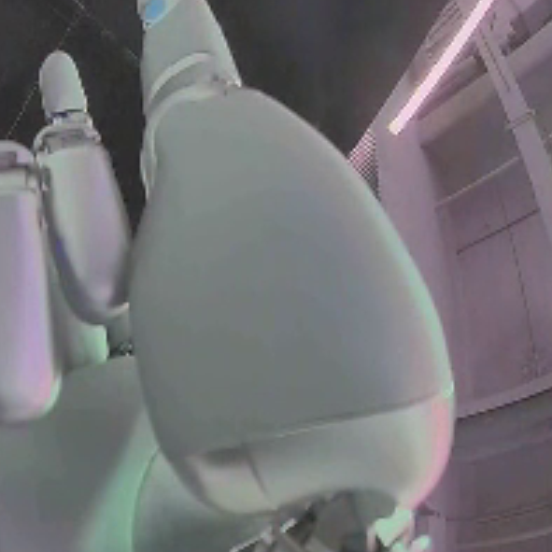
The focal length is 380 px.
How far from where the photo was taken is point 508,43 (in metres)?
2.379

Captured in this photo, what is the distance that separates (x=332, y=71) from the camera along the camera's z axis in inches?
46.87

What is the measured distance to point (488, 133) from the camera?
2.569 metres

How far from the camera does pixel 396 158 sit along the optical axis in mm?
2326

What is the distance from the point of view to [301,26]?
106.2cm

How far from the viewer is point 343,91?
125.4 cm

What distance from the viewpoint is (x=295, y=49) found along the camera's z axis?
3.622 feet

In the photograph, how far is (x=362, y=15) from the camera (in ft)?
3.583
